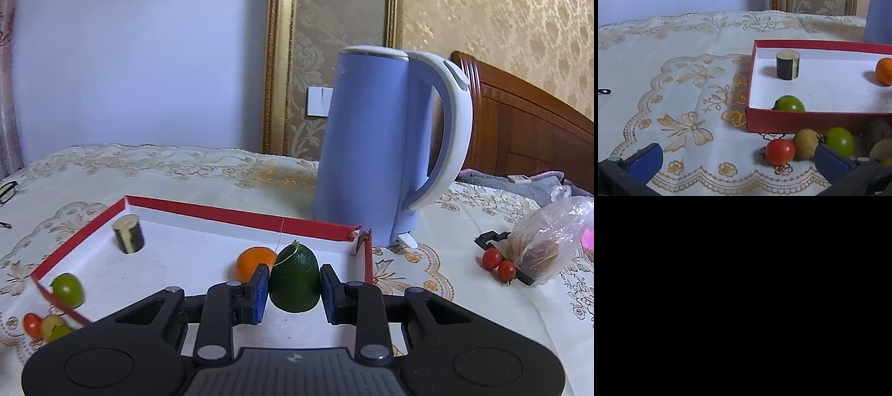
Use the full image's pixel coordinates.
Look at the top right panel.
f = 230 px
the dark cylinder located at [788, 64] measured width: 3.4 centimeters
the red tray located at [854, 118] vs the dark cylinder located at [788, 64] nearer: The red tray
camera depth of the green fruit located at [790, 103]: 24.3 centimeters
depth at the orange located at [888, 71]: 29.7 centimeters
